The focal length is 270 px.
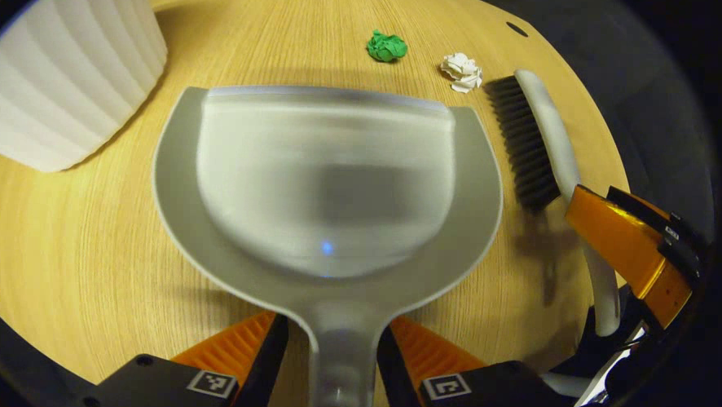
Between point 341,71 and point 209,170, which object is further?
point 341,71

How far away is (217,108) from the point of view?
15.4 cm

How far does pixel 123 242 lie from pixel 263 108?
15.4 centimetres

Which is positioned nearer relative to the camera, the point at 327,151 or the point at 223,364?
the point at 223,364

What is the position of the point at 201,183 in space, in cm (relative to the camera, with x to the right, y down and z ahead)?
(-10.1, -1.5, 14.4)

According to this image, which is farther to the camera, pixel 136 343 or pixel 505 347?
pixel 505 347

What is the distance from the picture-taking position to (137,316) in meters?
0.116

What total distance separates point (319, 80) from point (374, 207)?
135mm

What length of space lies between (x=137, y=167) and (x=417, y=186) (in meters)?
0.214

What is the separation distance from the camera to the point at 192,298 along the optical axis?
13.2 cm

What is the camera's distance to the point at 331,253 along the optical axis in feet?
0.506

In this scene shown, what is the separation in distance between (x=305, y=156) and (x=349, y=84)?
97mm

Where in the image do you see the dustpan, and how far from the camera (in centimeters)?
[327, 179], 16.5 centimeters

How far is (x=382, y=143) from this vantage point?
0.585 feet

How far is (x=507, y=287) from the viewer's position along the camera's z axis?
18.6cm

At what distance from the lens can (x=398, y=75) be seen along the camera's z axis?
8.81 inches

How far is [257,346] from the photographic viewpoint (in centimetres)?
9.1

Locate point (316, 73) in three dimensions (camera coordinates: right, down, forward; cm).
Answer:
(-3.6, -13.1, 20.3)
